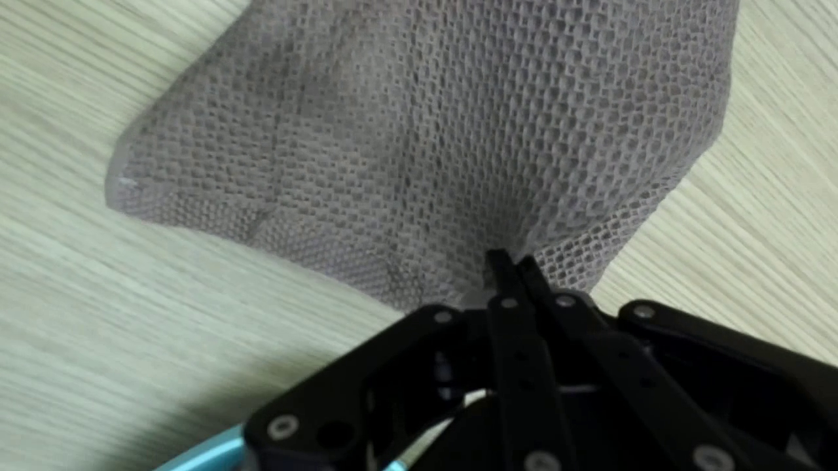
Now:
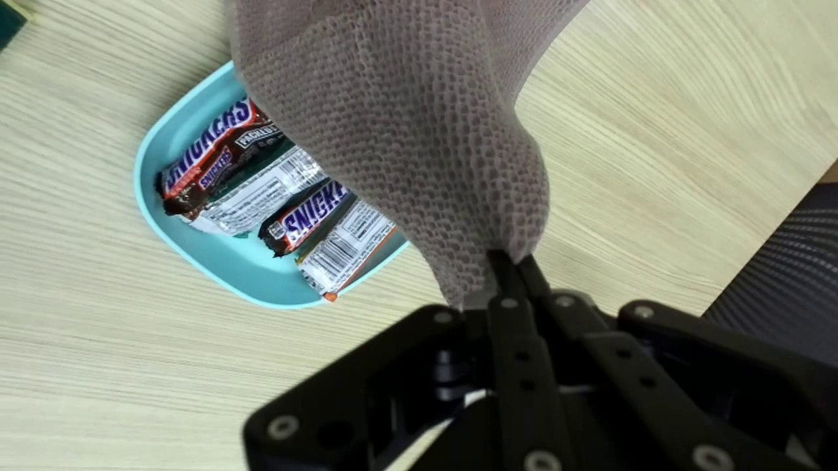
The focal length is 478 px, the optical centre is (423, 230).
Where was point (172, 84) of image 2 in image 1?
[108, 461]
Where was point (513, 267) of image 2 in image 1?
on the gripper
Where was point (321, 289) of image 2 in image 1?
out of view
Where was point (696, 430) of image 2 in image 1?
on the gripper
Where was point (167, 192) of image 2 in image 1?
out of view
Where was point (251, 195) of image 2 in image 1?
out of view
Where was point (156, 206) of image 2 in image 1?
out of view
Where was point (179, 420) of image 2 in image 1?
out of view
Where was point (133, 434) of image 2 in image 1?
out of view
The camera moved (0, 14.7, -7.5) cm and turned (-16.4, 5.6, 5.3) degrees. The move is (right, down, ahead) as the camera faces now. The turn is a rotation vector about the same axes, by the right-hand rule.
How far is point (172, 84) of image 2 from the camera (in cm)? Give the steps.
Match in image 1: (108, 461)
Lens distortion: small
Corrected for the turn = (108, 461) rotated by (16.4, -5.6, -5.3) degrees = (89, 347)
Parallax in y = 347 - 84 = 263 px
Pixels from centre = 347 - 230 = 117 px
Depth = (focal length · move down - pixels from centre · move ahead) / parallax = (478 · 14.7 - 117 · (-7.5)) / 263 = (7026.6 - (-877.5)) / 263 = 7904.1 / 263 = 30.1 cm
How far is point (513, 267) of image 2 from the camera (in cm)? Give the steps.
Match in image 1: it moves with the camera, so can't triangulate
Estimated depth ≈ 14.5 cm
